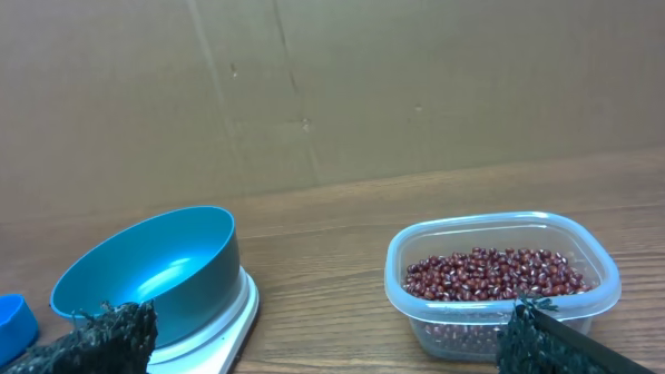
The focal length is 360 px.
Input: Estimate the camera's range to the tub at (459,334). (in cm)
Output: Approx. 25.8 cm.
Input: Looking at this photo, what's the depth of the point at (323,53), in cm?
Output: Approx. 56.6 cm.
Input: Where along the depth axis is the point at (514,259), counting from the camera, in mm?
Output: Approx. 309 mm.
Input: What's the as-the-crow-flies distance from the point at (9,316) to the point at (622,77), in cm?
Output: Approx. 82.7 cm.
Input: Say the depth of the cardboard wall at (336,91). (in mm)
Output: Approx. 588 mm.
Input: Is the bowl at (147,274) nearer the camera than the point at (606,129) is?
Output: Yes.
